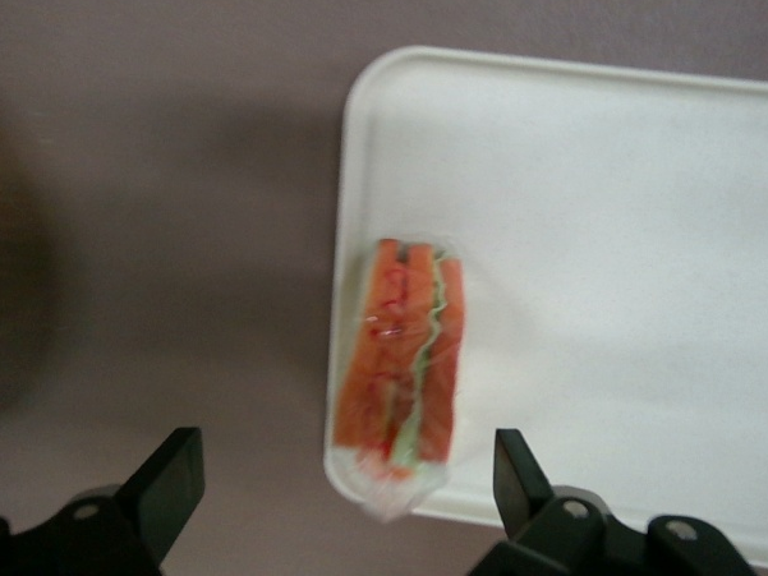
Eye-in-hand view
The approach-axis offset between the TCP and the cream tray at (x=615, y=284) is 100 millimetres.
The approach-axis offset between the TCP and the sandwich is 42 millimetres.
The up/down offset of the cream tray from the tool axis, in the gripper's own frame, is 32 millimetres up.
Lining the jaws up with the sandwich requires a translation of 18 millimetres to the right and 9 millimetres up.
In this image, the cream tray sits on the gripper's right.
